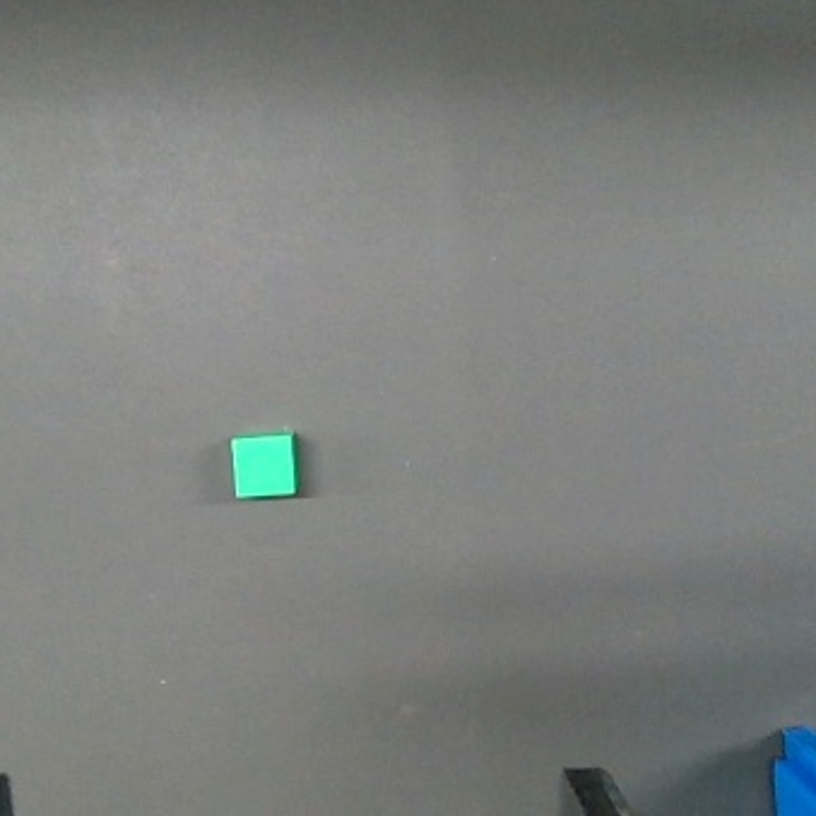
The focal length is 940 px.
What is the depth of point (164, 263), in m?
0.575
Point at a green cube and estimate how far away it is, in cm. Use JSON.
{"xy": [263, 458], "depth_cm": 58.1}
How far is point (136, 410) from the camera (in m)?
0.587
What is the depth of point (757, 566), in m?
0.598
